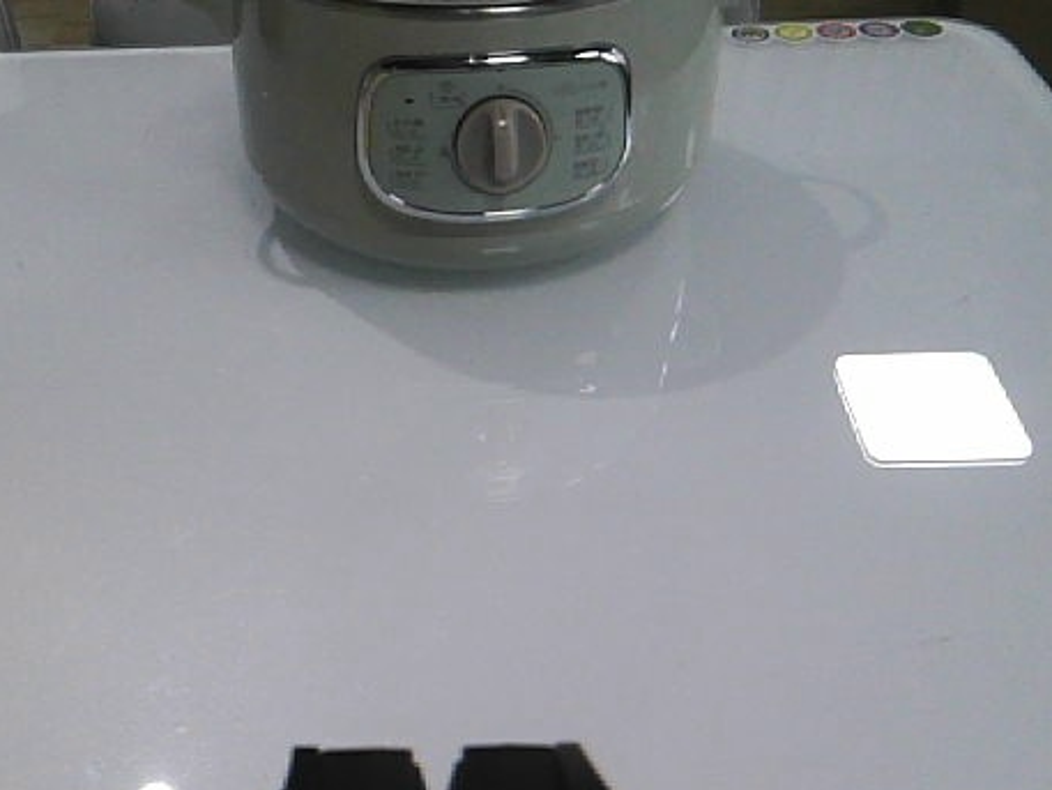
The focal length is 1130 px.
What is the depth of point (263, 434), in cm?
49.7
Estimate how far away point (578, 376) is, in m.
0.518
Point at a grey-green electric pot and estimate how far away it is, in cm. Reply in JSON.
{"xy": [429, 132], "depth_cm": 49.2}
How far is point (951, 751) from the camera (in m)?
0.375
